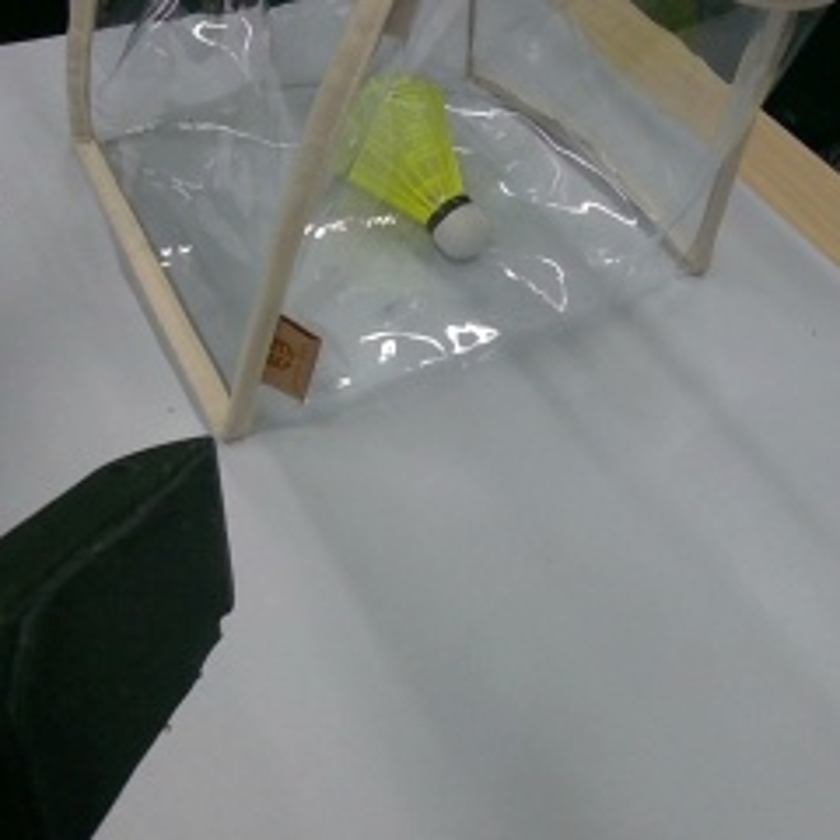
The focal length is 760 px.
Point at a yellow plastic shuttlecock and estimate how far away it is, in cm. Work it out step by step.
Pixel: (404, 166)
Opposite edges: (362, 188), (454, 156)
Span in the image = sqrt((454 - 362)^2 + (188 - 156)^2) = 97 px
True span: about 5.0 cm
Depth = focal length * true span / span in the image = 760 * 5.0 / 97 = 39.2 cm
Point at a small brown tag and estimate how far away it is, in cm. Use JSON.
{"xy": [299, 341], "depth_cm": 27.2}
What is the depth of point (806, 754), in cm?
25.9
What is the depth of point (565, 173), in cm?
42.3
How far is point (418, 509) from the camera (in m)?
0.292
